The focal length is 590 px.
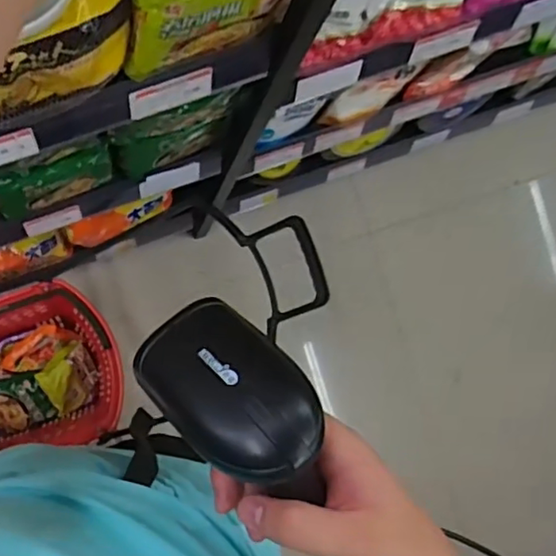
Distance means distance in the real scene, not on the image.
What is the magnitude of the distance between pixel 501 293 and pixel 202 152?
36.81 inches

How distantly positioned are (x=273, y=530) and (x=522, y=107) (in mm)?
1555

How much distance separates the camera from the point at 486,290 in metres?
1.660

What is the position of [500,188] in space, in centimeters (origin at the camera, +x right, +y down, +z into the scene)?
(51.7, -18.9, 168.0)

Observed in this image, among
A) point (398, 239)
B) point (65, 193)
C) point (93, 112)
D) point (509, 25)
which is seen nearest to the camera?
point (93, 112)

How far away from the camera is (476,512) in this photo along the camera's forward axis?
5.127ft

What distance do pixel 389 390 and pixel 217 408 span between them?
144.2cm

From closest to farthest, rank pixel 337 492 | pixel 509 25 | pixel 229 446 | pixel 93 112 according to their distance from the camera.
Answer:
pixel 229 446 → pixel 337 492 → pixel 93 112 → pixel 509 25

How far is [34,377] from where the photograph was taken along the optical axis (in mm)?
1205

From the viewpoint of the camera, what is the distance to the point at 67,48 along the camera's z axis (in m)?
0.587

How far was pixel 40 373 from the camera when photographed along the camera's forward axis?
1203 mm

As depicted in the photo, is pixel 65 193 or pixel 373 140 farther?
pixel 373 140

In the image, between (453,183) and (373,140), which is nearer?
(373,140)

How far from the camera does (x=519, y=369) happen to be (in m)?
1.606

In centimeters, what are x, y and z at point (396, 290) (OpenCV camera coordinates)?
(28.5, 5.2, 163.3)

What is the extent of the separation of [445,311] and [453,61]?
65.4 centimetres

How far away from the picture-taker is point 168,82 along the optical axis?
2.372ft

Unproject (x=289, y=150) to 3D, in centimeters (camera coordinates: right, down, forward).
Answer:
(0.6, -22.3, 121.0)

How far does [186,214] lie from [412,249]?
0.599m

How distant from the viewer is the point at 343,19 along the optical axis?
893 mm

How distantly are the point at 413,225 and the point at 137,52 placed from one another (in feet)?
3.632

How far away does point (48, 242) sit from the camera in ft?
3.907

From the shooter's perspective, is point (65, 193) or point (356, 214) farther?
point (356, 214)
